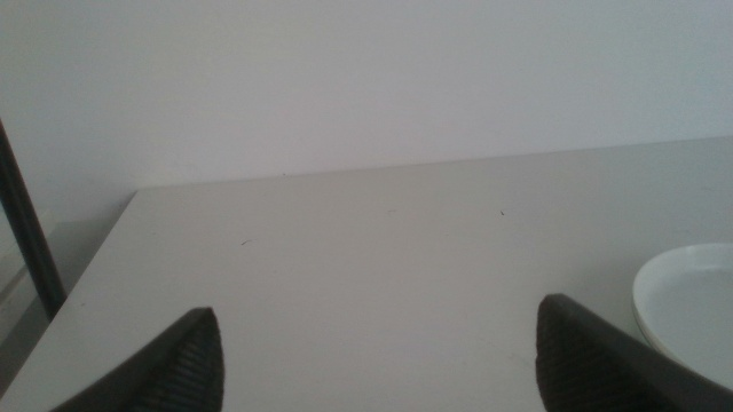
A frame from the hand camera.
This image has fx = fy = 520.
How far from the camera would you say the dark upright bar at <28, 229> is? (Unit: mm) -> Along the camera's viewing axis, the dark upright bar at <28, 229> is 395 millimeters out.
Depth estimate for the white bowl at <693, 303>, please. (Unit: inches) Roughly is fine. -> The estimated depth of the white bowl at <693, 303> from the camera is 15 inches.
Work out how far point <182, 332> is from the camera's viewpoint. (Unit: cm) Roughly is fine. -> The camera is separated from point <182, 332> by 10 centimeters.
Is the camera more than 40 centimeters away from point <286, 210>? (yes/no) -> yes
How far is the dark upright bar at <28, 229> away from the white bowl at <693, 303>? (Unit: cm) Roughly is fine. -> The segment joining the dark upright bar at <28, 229> and the white bowl at <693, 303> has a length of 49 centimeters.
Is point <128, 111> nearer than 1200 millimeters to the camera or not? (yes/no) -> yes
